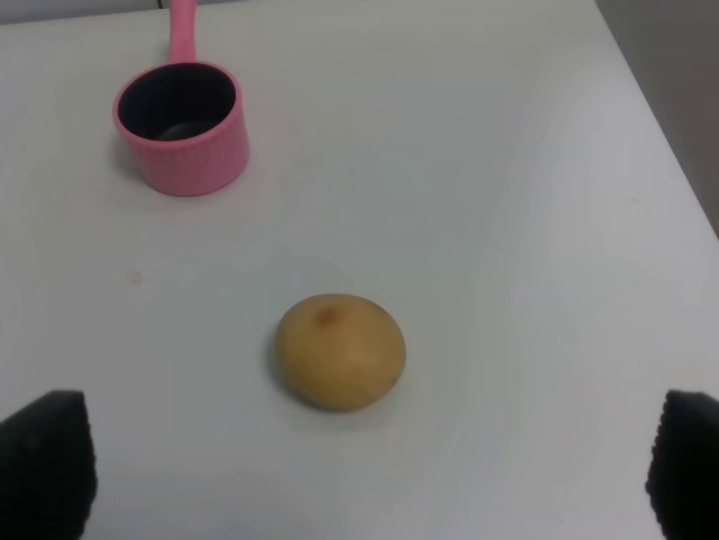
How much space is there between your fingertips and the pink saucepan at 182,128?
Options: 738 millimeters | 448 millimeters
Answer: 448 millimeters
